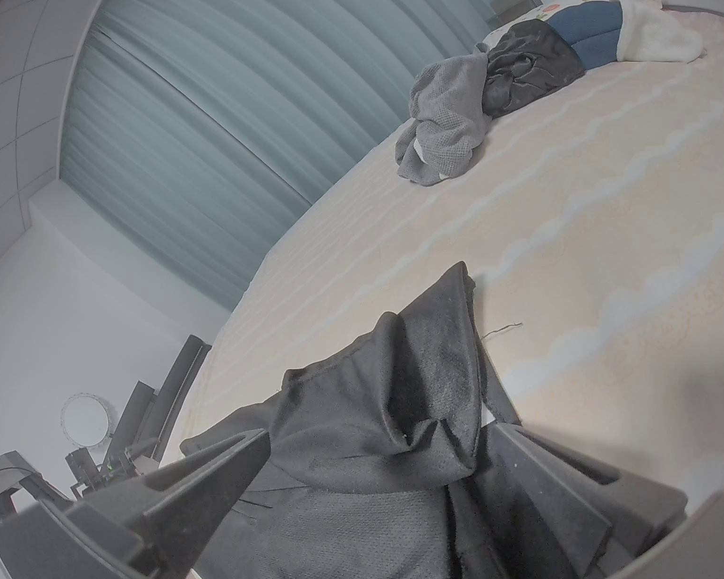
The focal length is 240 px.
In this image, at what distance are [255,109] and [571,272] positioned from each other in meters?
1.73

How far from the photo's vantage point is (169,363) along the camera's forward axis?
1.90 m

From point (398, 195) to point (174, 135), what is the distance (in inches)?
74.41

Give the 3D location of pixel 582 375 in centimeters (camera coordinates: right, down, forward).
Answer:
(9.4, 3.5, 7.7)

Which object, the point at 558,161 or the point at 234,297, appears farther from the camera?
the point at 234,297

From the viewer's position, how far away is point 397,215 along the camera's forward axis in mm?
323

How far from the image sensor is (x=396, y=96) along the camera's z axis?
1.14 metres

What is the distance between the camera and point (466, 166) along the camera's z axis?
26.0cm

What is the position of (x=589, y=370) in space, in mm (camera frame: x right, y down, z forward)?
(97, 33, 75)

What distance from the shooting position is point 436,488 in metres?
0.09

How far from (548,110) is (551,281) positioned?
0.877 ft

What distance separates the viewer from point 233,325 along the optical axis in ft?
2.77

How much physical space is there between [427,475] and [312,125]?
1.63 meters

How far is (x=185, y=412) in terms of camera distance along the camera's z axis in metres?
0.69

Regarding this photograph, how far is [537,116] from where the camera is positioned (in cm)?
22.3

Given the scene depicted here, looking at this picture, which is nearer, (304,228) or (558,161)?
(558,161)

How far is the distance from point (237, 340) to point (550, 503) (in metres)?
0.73

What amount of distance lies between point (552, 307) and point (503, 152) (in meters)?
0.21

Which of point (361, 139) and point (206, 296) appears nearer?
point (361, 139)

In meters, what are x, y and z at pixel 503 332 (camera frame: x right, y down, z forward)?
(0.077, 0.023, 0.120)

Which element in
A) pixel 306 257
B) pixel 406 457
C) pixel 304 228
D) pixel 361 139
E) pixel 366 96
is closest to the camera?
pixel 406 457

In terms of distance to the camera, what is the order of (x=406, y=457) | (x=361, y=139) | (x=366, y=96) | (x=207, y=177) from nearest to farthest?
(x=406, y=457)
(x=366, y=96)
(x=361, y=139)
(x=207, y=177)

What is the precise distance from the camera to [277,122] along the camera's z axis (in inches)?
50.62
